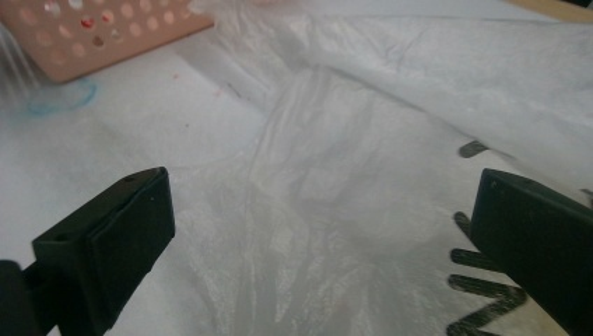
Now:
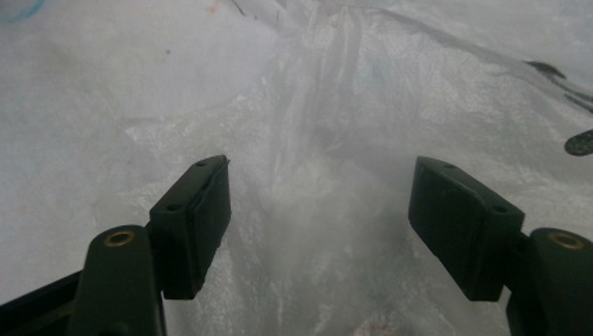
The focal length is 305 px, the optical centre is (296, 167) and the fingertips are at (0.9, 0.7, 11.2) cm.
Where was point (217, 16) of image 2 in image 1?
[221, 99]
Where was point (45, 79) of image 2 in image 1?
[99, 148]
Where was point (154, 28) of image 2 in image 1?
[176, 109]
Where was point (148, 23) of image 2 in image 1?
[172, 106]
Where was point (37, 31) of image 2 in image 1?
[91, 114]
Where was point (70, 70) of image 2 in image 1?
[117, 141]
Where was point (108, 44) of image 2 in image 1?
[143, 121]
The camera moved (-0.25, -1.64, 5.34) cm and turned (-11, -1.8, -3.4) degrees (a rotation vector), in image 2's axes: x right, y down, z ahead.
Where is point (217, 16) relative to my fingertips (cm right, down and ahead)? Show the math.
In image 1: (221, 99)
Lens distortion: small
Without the rotation = (221, 99) rotated by (11, 1.8, 3.4) degrees = (233, 30)
Parallax in x = 233 - 217 = 16 px
Pixels from centre = 233 - 296 = -63 px
Depth = (focal length * move right - pixels from centre * move ahead) / parallax = (305 * (-0.25) - (-63) * 5.34) / 16 = (-76.25 - (-336.42)) / 16 = 260.17 / 16 = 16.3 cm
Right of the camera = (x - centre x) * depth / focal length = (217 - 296) * 16.3 / 305 = -4.2 cm
Down from the camera = (y - centre y) * depth / focal length = (16 - 167) * 16.3 / 305 = -8.1 cm
Offset = (right, down, depth) - fingertips = (-4.2, -8.1, 16.3) - (0.9, 0.7, 11.2) = (-5.1, -8.8, 5.1) cm
Between the fingers? no
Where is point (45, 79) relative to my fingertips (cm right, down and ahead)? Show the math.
In image 1: (99, 148)
Lens distortion: small
Without the rotation = (99, 148) rotated by (11, 1.8, 3.4) degrees = (109, 77)
Parallax in x = 109 - 45 = 64 px
Pixels from centre = 109 - 296 = -187 px
Depth = (focal length * move right - pixels from centre * move ahead) / parallax = (305 * (-0.25) - (-187) * 5.34) / 64 = (-76.25 - (-998.58)) / 64 = 922.33 / 64 = 14.4 cm
Right of the camera: about -12.0 cm
Down from the camera: about -4.2 cm
Offset = (right, down, depth) - fingertips = (-12.0, -4.2, 14.4) - (0.9, 0.7, 11.2) = (-12.9, -4.9, 3.2) cm
Between the fingers? no
